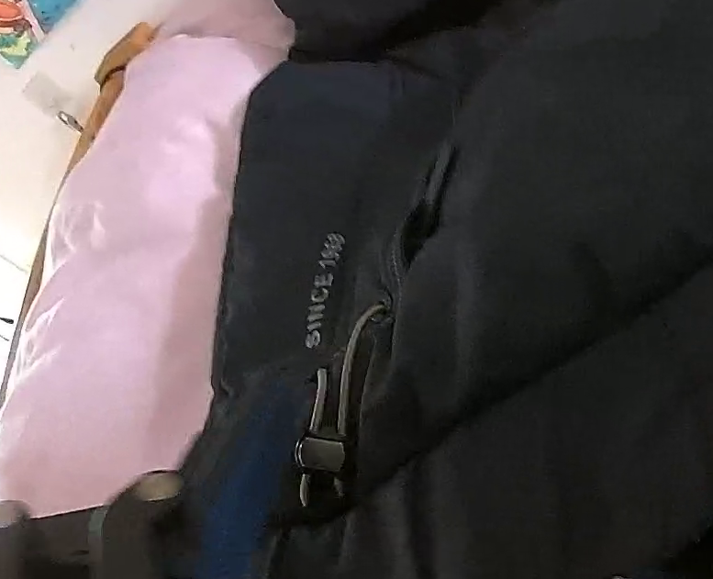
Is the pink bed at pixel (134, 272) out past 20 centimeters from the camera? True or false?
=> true
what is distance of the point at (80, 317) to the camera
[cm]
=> 26.7 centimeters.
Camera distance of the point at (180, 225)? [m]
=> Looks like 0.277 meters.
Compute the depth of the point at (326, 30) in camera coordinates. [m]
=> The depth is 0.307 meters.
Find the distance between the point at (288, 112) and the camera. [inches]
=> Looks like 10.5 inches.
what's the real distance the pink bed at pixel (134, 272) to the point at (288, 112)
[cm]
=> ~10.9 centimeters
